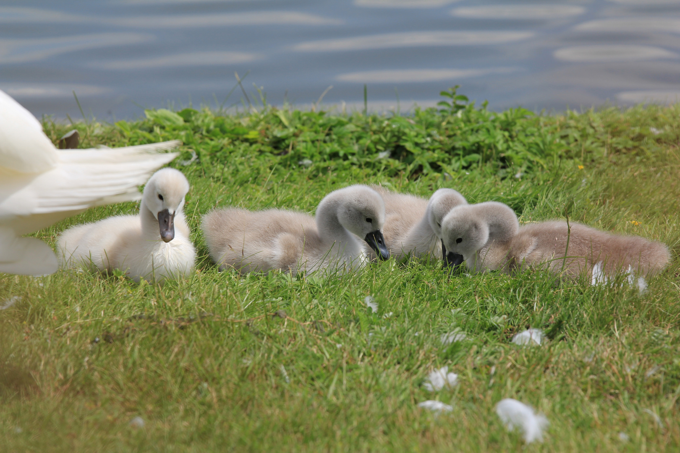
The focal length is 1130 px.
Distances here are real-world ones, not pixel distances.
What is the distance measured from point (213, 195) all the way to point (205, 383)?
4577 millimetres

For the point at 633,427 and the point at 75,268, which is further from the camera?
the point at 75,268

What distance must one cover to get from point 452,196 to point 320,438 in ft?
12.8

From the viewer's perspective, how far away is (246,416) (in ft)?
14.1

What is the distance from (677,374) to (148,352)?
7.52 ft

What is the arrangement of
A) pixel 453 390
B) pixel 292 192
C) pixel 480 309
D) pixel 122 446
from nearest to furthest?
pixel 122 446
pixel 453 390
pixel 480 309
pixel 292 192

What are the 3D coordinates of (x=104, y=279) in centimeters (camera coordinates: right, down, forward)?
(-142, 32, 679)

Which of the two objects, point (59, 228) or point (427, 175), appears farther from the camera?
point (427, 175)

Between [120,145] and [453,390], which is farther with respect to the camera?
[120,145]

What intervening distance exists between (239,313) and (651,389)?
1982mm

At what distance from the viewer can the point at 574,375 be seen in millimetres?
4922

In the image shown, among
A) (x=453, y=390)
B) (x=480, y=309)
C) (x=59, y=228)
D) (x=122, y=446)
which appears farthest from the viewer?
(x=59, y=228)

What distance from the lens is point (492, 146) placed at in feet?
38.2

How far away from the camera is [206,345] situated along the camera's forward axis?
4965 mm

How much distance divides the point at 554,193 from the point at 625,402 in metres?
4.94

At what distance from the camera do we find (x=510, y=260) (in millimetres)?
7125

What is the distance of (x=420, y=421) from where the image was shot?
168 inches

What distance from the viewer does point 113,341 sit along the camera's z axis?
16.7 feet

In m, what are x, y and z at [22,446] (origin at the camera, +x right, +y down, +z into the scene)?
(-1.10, 0.76, 3.92)

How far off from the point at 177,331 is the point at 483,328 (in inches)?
66.8

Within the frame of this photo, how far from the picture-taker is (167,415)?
4344 mm

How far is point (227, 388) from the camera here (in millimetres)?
4582

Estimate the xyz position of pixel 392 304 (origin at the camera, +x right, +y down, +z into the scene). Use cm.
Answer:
(28, 41, 599)
